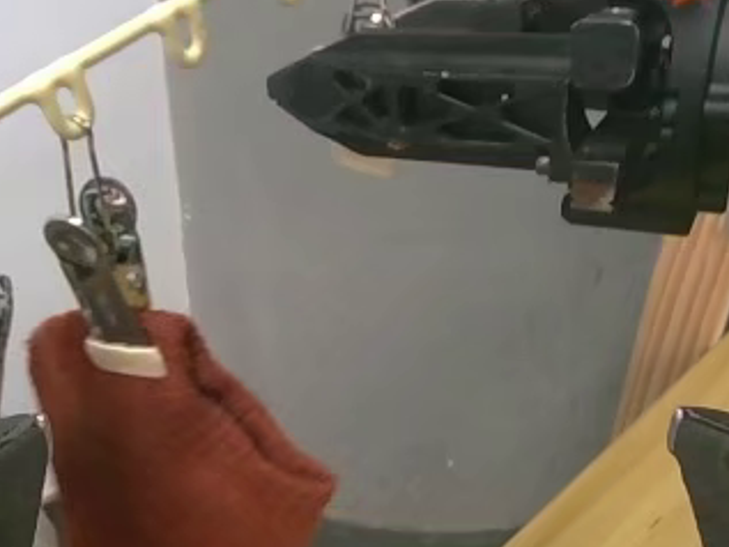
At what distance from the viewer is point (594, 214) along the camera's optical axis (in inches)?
7.98

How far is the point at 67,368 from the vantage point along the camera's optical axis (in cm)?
20.7

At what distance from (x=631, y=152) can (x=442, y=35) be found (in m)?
0.047

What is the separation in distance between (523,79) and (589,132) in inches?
0.71

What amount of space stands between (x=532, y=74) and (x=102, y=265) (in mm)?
98

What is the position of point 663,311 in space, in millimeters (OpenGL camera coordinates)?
(177, -23, -551)

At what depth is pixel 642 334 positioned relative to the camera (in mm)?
572

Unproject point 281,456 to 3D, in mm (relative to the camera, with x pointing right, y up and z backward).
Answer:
(-21, -45, -219)

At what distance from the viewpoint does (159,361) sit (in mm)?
204

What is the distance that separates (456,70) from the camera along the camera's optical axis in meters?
0.195

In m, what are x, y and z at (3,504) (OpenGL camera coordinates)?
(-0.035, -0.022, -0.084)

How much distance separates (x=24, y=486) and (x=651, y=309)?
1.676ft

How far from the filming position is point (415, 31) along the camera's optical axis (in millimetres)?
205

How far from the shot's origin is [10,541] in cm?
8.5

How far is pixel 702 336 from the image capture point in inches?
21.63

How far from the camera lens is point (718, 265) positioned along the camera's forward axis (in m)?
0.529
